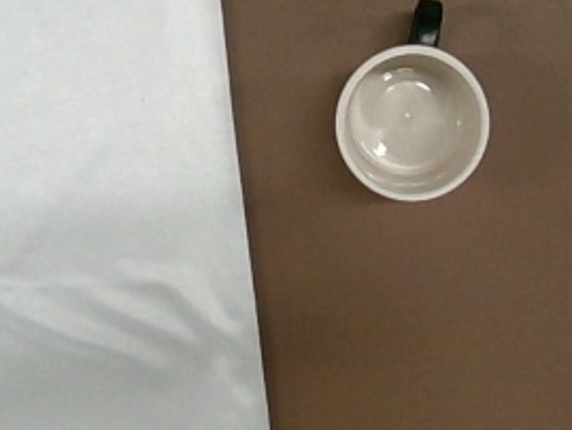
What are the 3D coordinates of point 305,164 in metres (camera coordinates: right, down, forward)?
(0.015, -0.036, 0.597)

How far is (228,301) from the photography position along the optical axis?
2.021ft

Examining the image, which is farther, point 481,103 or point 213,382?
point 213,382

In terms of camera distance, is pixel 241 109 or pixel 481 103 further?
pixel 241 109

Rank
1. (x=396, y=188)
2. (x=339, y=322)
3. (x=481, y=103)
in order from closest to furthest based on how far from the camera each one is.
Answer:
(x=481, y=103) < (x=396, y=188) < (x=339, y=322)

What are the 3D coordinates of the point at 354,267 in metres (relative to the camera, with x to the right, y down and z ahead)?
(0.051, 0.038, 0.604)

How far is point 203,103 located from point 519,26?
0.230 meters

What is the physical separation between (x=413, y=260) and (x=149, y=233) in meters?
0.193

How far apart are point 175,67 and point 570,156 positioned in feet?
0.947

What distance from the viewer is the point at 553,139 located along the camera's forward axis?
574 millimetres

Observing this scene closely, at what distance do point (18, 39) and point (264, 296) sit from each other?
0.821 feet

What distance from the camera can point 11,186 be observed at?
0.621 metres

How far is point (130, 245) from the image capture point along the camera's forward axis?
618mm

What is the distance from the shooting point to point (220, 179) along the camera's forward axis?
60.3 cm

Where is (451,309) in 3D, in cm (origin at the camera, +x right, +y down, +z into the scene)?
(12.3, 7.0, 60.1)

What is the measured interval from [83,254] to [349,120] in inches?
8.61

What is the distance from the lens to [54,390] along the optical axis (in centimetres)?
64.2

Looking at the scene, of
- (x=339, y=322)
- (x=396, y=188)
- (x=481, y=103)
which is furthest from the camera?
(x=339, y=322)

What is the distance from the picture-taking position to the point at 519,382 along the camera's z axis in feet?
1.979

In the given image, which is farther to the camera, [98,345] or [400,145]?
[98,345]

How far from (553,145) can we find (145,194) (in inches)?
11.66

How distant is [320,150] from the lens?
59.4 centimetres

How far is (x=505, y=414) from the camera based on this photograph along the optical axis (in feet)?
1.996
